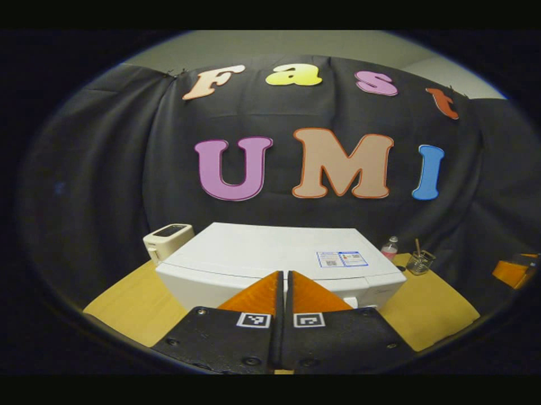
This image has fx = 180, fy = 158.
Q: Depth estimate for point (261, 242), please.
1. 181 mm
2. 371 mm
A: 2
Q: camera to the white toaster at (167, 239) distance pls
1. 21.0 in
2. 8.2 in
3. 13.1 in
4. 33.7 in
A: 1
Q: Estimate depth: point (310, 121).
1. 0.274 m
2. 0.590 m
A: 2
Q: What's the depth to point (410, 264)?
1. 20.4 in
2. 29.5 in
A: 1
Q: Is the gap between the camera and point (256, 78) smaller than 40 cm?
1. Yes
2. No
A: 2
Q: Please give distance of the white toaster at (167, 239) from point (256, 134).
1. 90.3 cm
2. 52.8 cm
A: 2
